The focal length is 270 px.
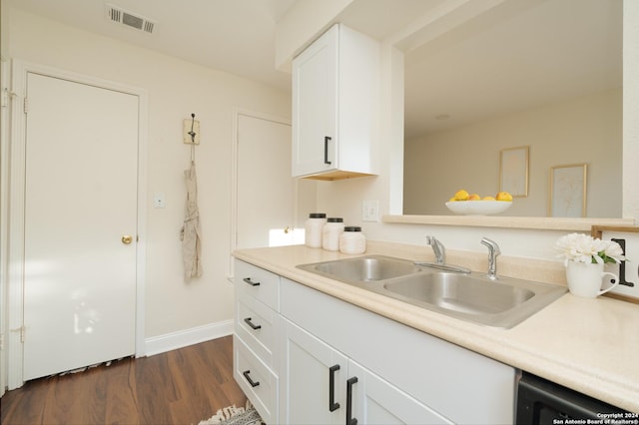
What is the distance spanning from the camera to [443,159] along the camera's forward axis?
4.39m

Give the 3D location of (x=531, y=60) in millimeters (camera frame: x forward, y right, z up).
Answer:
(2291, 1790, 1284)

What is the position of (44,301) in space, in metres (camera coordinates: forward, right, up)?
(1.78, -1.81, -0.59)

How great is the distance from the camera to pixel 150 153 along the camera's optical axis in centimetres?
213

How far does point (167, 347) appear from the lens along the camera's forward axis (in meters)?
2.18

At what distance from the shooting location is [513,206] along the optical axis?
3.54m

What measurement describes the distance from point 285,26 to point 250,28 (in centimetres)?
32

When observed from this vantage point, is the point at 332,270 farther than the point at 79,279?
No

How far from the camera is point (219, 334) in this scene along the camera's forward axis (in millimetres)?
2434

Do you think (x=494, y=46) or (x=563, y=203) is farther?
(x=563, y=203)

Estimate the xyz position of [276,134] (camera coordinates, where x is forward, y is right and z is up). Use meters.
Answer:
(2.78, -0.45, 0.80)

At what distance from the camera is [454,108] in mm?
3377

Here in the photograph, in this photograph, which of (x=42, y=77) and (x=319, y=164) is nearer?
(x=319, y=164)

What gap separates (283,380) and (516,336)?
3.06 feet

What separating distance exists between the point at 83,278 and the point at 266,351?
1547mm

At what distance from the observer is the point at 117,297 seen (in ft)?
6.59

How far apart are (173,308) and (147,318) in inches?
7.3

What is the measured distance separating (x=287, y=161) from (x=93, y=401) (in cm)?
229

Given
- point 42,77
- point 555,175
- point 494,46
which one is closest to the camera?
point 42,77

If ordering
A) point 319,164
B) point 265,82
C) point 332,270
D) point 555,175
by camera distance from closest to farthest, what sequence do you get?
point 332,270 → point 319,164 → point 265,82 → point 555,175

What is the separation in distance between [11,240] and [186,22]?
1.79m

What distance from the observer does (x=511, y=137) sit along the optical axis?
3.55m

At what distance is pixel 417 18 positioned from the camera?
135 cm
